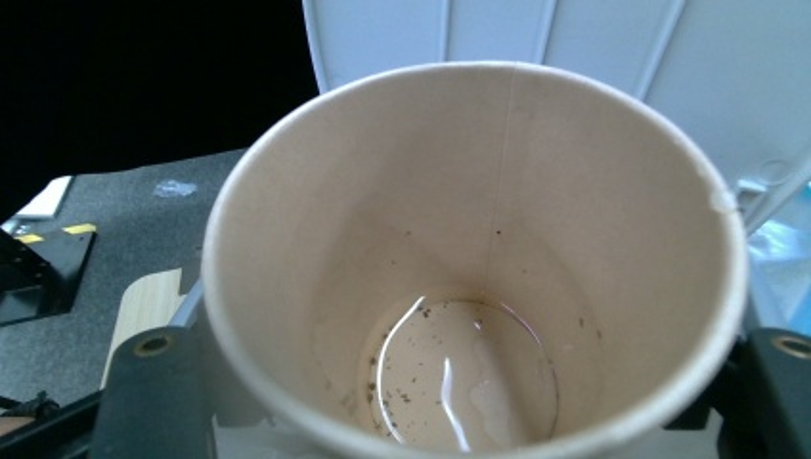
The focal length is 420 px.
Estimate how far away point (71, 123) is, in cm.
117.9
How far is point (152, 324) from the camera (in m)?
0.417
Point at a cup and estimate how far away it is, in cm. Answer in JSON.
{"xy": [479, 238], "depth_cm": 16.0}
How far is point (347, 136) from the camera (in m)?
0.108
